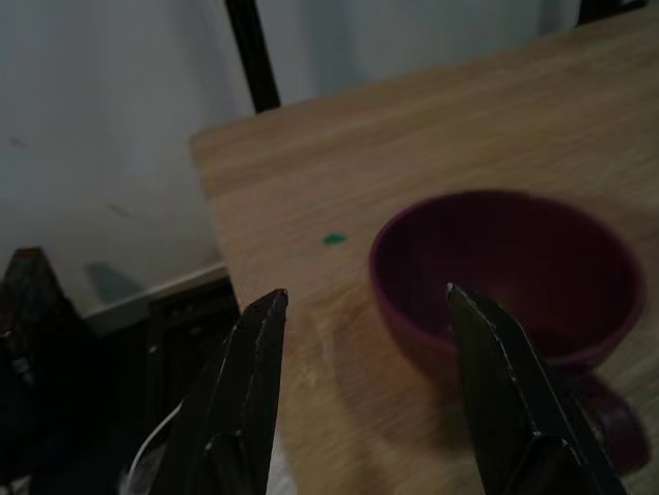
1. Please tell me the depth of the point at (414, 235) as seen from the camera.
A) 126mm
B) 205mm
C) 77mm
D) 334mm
B
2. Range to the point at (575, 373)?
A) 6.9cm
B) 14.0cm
B
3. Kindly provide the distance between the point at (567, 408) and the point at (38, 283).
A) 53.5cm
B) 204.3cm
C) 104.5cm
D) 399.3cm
C
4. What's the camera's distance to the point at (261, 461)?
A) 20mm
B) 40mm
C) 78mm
C
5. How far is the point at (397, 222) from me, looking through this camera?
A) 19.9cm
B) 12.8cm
A
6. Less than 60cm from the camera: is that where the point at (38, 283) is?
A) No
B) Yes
A
